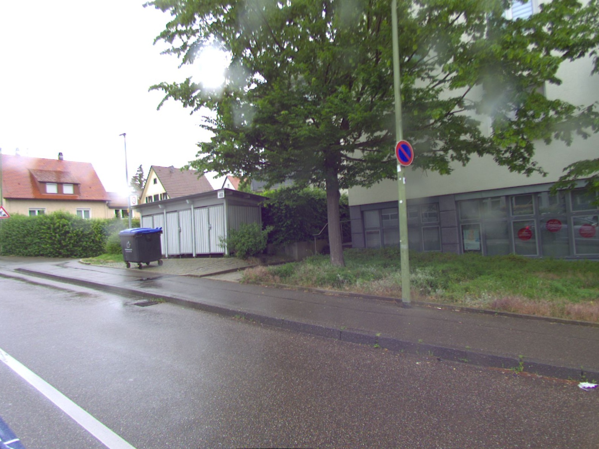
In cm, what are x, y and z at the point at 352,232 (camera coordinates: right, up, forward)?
(189, -27, 1359)

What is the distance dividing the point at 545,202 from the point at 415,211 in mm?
3539

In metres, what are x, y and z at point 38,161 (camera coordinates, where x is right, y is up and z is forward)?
(-30.20, 7.14, 41.49)

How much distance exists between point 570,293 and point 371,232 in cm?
775

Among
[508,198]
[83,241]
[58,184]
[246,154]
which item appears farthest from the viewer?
[58,184]

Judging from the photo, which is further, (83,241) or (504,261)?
(83,241)

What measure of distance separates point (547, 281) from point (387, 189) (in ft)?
22.0

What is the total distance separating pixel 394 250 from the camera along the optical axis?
1104cm

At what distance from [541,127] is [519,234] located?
5.36 meters

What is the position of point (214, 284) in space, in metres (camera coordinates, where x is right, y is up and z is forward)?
(-2.03, -1.38, 8.76)

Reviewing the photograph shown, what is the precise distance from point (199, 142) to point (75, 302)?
16.9m

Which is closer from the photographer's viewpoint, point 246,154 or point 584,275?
point 584,275

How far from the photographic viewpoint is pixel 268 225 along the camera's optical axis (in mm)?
12453

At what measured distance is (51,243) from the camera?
2019 centimetres

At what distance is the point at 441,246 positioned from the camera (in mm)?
12061

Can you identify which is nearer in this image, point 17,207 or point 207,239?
point 207,239

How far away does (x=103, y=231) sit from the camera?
2200 cm

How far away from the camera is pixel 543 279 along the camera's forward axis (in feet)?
21.5

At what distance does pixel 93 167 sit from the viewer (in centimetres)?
4885

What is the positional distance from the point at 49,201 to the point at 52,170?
5474mm

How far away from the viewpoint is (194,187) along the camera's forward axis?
56519mm

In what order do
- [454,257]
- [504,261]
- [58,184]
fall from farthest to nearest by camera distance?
[58,184], [454,257], [504,261]

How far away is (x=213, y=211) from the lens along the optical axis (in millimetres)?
12875
